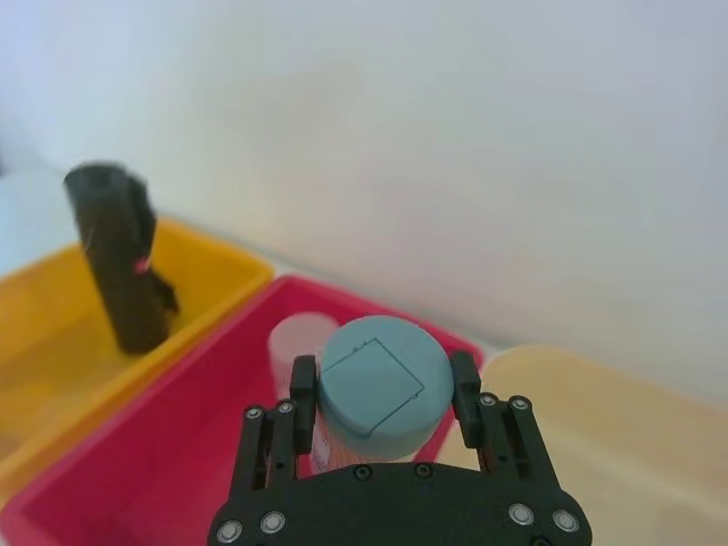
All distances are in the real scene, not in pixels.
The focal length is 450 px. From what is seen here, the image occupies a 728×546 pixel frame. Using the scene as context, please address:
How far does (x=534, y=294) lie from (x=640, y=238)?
96 millimetres

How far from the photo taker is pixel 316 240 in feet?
1.584

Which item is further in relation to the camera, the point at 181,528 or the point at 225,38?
the point at 225,38

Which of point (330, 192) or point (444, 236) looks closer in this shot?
point (444, 236)

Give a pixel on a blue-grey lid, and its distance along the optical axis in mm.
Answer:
(374,388), 157 mm

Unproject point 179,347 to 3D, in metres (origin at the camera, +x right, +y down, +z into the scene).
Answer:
(-0.129, 0.052, 0.308)

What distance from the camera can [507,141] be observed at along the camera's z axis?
1.106 feet

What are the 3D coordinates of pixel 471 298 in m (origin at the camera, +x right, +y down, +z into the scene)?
(0.100, 0.025, 0.426)

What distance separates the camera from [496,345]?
43.7 cm

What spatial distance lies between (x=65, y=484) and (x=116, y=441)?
31 mm

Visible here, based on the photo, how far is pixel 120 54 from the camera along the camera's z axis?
48.1 centimetres

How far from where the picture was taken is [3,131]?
2.243 feet

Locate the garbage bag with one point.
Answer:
(120, 267)

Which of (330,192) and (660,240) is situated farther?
(330,192)

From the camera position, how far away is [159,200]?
58.1cm

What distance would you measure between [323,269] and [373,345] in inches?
13.25

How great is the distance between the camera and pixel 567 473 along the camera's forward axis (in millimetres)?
322

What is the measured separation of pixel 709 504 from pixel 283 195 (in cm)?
43.9

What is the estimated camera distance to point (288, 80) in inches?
15.76
